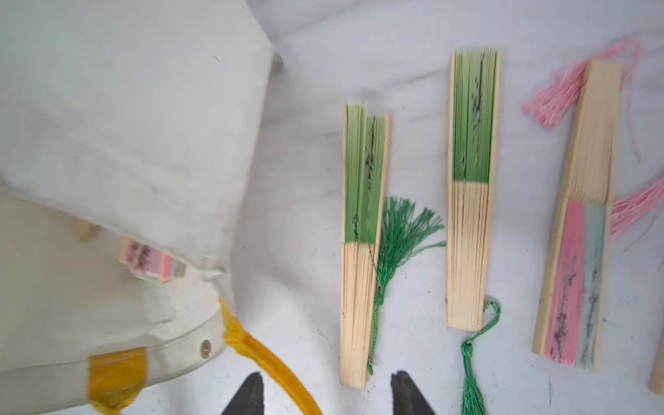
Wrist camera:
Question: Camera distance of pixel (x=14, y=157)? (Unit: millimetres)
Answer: 93 mm

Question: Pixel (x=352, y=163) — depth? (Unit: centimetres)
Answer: 26.1 cm

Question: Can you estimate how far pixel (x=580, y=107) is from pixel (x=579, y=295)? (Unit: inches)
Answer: 5.2 in

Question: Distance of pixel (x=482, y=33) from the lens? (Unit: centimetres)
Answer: 26.6 cm

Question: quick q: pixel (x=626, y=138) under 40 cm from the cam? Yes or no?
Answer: yes

